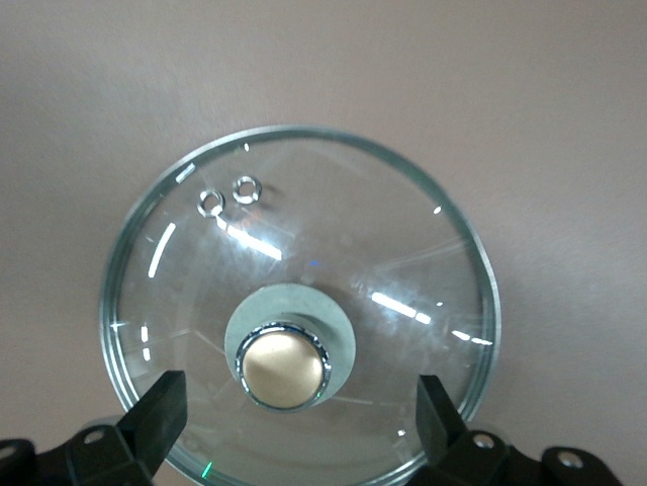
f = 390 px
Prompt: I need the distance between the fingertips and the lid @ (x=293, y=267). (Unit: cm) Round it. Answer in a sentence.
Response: The distance from the fingertips to the lid is 9 cm.

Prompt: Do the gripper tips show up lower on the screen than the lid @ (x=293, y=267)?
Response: Yes.

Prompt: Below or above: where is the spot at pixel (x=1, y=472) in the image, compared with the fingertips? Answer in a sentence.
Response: In the image, the spot at pixel (x=1, y=472) is below the fingertips.

